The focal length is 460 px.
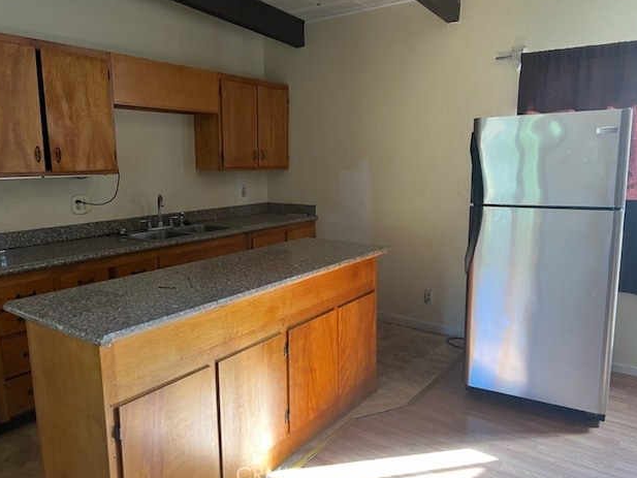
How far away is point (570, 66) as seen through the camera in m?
3.12

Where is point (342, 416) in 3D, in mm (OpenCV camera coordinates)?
(135, 1014, 2633)

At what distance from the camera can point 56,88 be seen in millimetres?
2740

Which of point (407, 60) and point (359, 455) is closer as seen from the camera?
point (359, 455)

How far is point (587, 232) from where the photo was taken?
245cm

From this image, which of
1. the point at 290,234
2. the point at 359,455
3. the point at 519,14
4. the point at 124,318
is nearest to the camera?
the point at 124,318

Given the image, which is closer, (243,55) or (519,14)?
(519,14)

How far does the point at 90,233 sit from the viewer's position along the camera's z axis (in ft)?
11.1

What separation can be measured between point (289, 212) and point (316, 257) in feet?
7.90

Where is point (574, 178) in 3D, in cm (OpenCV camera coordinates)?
(135, -32, 244)

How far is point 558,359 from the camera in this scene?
260 centimetres

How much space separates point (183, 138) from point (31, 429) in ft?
7.98

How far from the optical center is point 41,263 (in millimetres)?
2528

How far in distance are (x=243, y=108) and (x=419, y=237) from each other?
1.92 meters

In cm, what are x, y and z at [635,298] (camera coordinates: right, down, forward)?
(216, 41, 314)

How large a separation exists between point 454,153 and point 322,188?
1.34 metres

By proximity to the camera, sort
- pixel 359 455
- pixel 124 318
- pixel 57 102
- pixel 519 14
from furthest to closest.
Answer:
pixel 519 14 > pixel 57 102 > pixel 359 455 > pixel 124 318

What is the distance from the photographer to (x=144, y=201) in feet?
12.2

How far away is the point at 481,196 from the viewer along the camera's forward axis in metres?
2.69

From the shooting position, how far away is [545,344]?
262 cm

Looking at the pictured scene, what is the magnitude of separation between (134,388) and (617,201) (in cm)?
240

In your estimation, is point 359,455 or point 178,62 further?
point 178,62

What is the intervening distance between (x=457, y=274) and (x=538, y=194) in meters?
1.39
